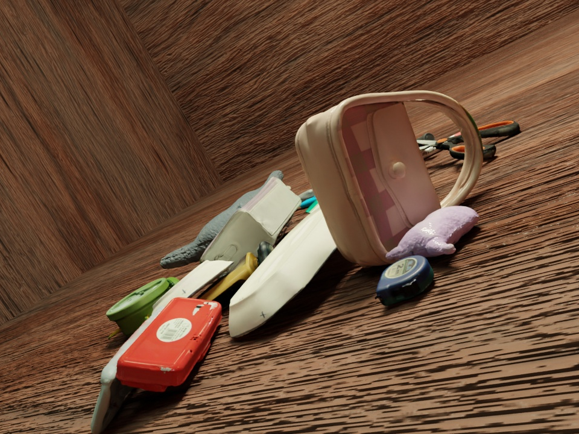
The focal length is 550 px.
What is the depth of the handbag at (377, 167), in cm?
67.0
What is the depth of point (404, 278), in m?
0.530
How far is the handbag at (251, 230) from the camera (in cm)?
102.9
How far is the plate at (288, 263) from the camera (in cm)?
73.0
